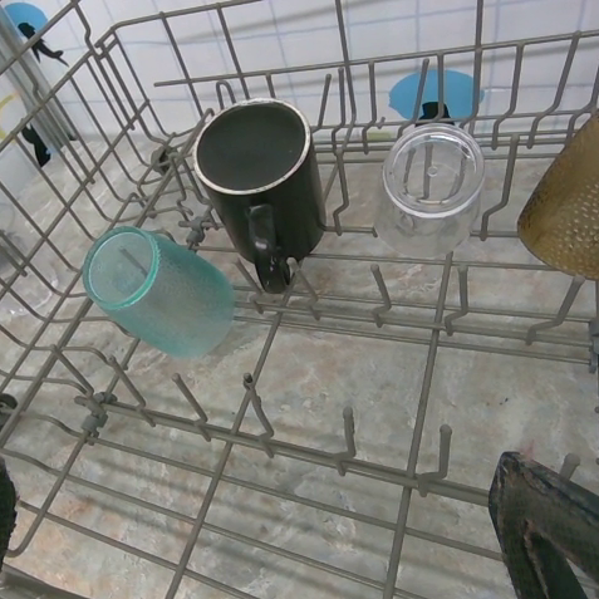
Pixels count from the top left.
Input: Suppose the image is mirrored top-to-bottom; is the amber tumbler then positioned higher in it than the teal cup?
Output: No.
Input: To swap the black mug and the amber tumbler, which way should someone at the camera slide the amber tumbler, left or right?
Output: Left.
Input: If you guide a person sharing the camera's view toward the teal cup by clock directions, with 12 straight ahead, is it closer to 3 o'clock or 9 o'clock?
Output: 9 o'clock.
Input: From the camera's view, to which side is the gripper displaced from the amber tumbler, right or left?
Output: Left.
